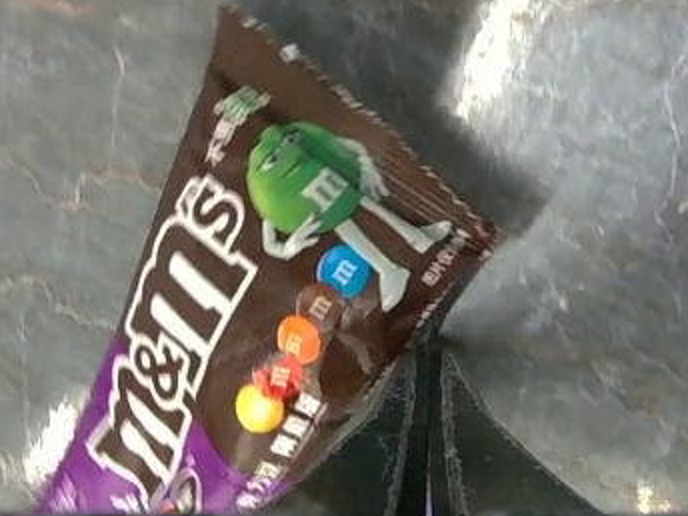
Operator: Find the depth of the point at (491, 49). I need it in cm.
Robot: 13.3 centimetres
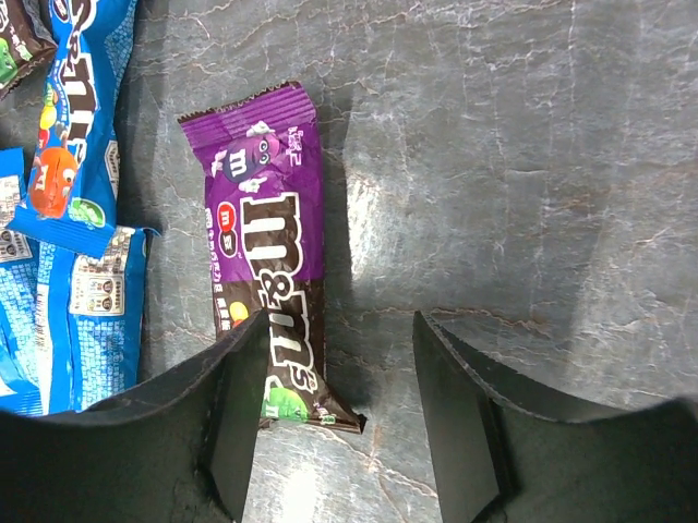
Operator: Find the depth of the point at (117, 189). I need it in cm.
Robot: 20.0 centimetres
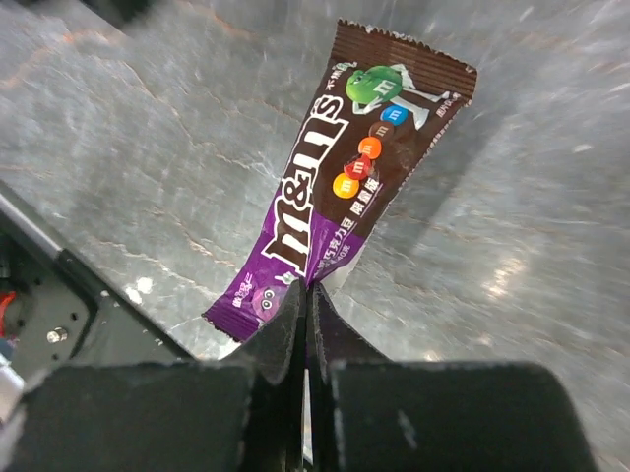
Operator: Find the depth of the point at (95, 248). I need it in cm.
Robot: 26.4 centimetres
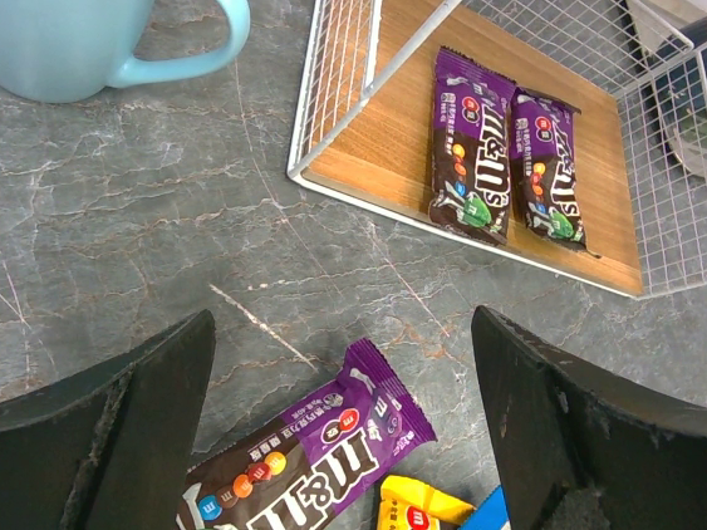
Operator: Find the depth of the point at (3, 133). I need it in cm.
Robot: 20.5 centimetres
